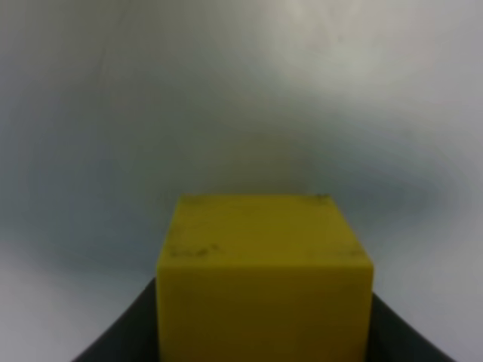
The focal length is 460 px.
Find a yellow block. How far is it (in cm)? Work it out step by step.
Pixel: (264, 279)
Endpoints: (157, 278), (372, 278)
Apparent span = 372 − 157 = 215 px
Physical span ≈ 3.9 cm
Distance from the camera = focal length × physical span ÷ apparent span = 460 × 3.9 ÷ 215 = 8.3 cm
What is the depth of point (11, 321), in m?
0.143
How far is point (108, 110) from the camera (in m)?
0.113
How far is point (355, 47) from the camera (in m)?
0.109
